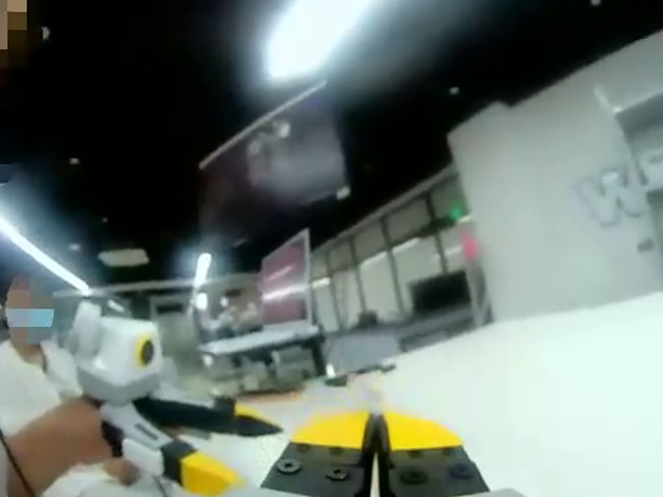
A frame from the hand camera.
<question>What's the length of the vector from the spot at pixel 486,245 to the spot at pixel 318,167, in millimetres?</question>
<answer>2446</answer>
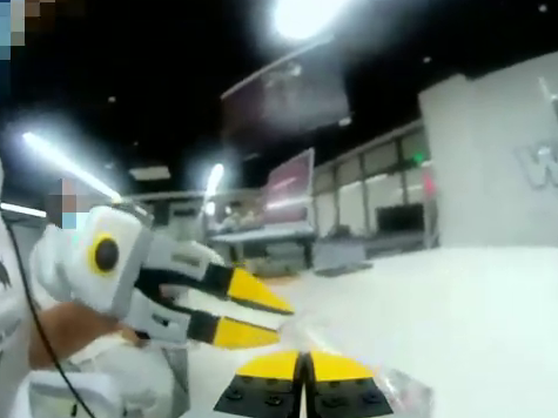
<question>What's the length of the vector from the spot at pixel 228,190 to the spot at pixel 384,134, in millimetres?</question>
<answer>3185</answer>
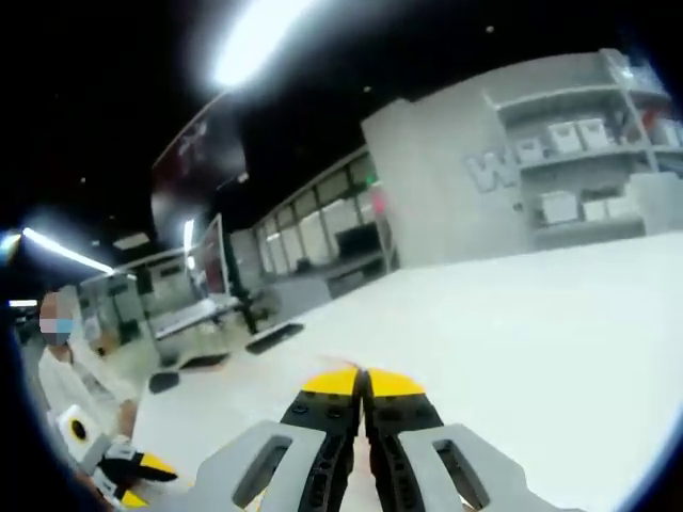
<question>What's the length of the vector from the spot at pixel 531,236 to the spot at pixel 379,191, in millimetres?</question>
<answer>1931</answer>
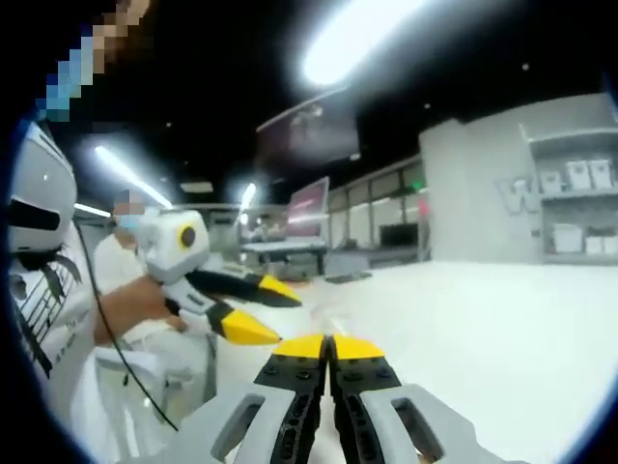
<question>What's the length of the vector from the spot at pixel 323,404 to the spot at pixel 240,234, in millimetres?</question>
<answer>4918</answer>
